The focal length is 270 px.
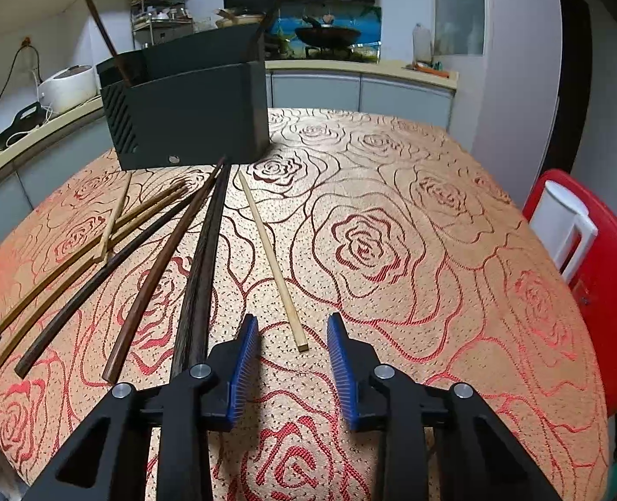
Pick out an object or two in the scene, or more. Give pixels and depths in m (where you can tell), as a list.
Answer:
- white kettle [563, 228]
- rice cooker [68, 86]
- dark chopstick [202, 267]: 0.154 m
- pale chopstick [271, 259]: 0.165 m
- holder [187, 112]: 0.239 m

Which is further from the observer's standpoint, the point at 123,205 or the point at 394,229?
the point at 123,205

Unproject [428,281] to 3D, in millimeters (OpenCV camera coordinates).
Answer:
(76, 19, 156)

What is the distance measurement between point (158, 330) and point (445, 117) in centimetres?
116.9

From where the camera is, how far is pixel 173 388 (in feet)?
0.21

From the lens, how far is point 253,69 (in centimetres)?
22.3

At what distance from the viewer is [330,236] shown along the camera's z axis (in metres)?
0.19

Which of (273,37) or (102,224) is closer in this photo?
(102,224)

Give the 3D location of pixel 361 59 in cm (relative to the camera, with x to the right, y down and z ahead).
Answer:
(32.1, -109.9, 122.7)

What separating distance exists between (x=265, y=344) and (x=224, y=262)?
2.59 inches

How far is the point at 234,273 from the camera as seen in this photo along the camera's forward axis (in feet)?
0.52

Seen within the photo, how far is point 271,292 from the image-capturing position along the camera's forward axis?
0.15 meters

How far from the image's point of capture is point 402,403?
64 mm

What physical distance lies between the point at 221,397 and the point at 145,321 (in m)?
0.09

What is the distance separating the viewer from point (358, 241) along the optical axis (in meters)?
0.18

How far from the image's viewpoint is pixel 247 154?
0.28 meters

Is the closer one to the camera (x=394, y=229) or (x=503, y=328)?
(x=503, y=328)

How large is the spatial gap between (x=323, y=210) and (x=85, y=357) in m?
0.20
